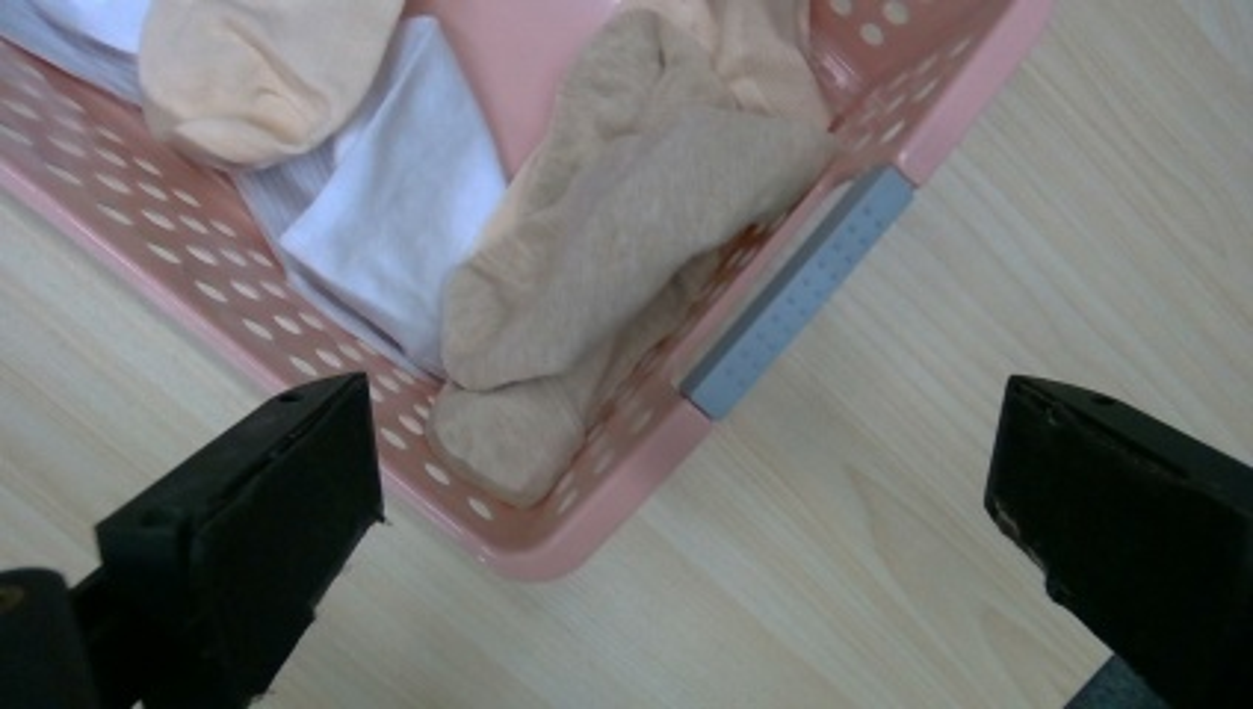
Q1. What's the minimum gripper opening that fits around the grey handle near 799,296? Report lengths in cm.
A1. 1.5 cm.

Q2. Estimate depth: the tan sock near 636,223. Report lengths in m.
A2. 0.191 m.

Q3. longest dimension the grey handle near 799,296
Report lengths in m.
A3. 0.079 m.

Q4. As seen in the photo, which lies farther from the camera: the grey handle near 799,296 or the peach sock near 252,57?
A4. The peach sock.

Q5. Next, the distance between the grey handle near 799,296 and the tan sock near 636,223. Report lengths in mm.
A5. 56 mm.

